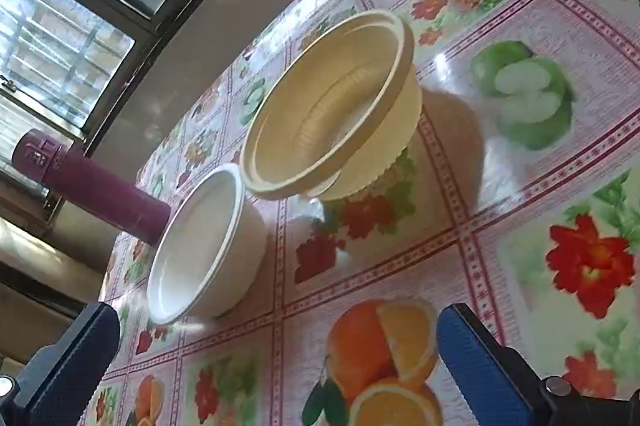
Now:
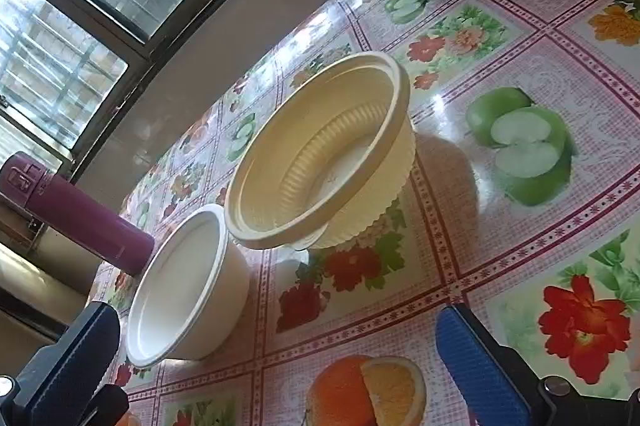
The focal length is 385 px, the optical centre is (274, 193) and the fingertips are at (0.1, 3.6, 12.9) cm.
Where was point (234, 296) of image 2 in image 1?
[251, 251]
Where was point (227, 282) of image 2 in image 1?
[244, 238]
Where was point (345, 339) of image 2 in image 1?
[361, 284]
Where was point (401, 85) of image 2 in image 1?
[405, 40]
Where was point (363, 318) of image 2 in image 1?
[378, 263]
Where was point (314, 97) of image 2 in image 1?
[322, 57]
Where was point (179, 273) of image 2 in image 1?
[197, 234]
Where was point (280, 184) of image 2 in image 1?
[292, 139]
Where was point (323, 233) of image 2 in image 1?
[335, 181]
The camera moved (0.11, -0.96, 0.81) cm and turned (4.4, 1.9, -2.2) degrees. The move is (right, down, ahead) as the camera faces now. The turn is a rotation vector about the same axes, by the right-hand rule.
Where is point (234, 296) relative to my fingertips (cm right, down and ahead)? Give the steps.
Same point in image 1: (251, 251)
Lens distortion: too large to triangulate
Depth ≈ 23.5 cm
Right of the camera ≈ -2.6 cm
Down from the camera ≈ 6.5 cm
Offset = (right, down, depth) - fingertips = (-2.6, 6.5, 23.5) - (0.1, 3.6, 12.9) = (-2.7, 2.9, 10.6) cm
Is that point where the fingertips would close? no
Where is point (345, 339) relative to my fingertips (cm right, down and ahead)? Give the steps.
Same point in image 1: (361, 284)
Lens distortion: too large to triangulate
Depth ≈ 18.3 cm
Right of the camera ≈ 3.6 cm
Down from the camera ≈ 7.4 cm
Offset = (right, down, depth) - fingertips = (3.6, 7.4, 18.3) - (0.1, 3.6, 12.9) = (3.5, 3.8, 5.4) cm
Is that point where the fingertips would close? no
